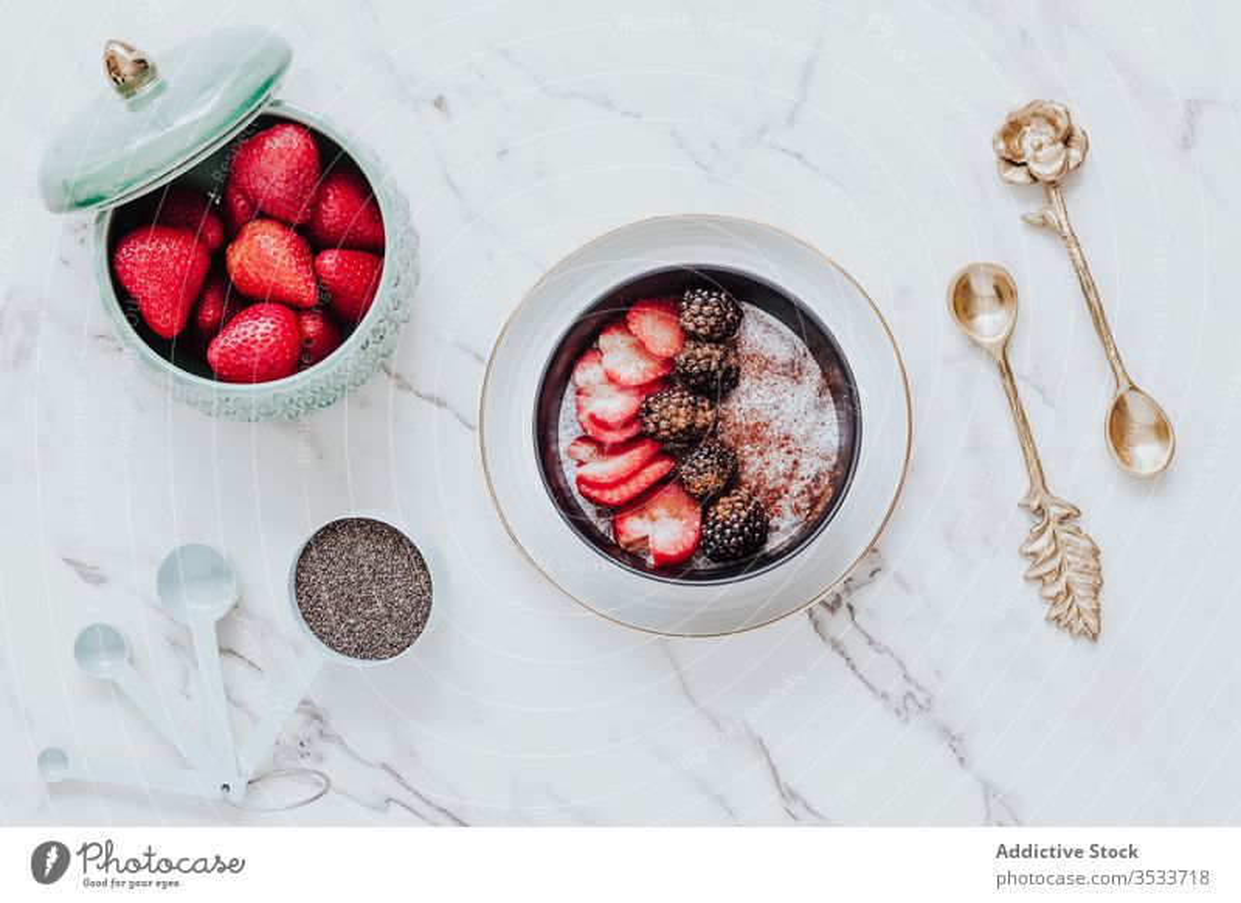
Please tell me the depth of the mint green ceramic jar @ (196, 155) as seen from the camera. In meters, please.
Answer:
Looks like 0.581 metres.
What is the depth value of the golden spoon @ (1054, 515) (meters)?
Answer:
0.680 metres.
what is distance between the gold rimmed plate @ (579, 548) and the mint green ceramic jar @ (196, 155)
In meters, please.
Answer:
My estimate is 0.210 metres.
Measure the dark ceramic bowl @ (680, 284) to the golden spoon @ (1054, 515), straight line. In meters, please.
Answer:
Just about 0.182 metres.
The dark ceramic bowl @ (680, 284) is how far from the camera (meters)?
Answer:
It's 0.647 metres away.
Please report the distance between the lens and the point at (275, 168). In meters, please.
Answer:
It's 0.618 metres away.
what is distance between the point at (275, 168) and the point at (1154, 771)
In meters, please.
Answer:
Around 0.432 metres.
Would you say the gold rimmed plate @ (579, 548) sits under 0.4 metres away from the camera?
Answer:
No.
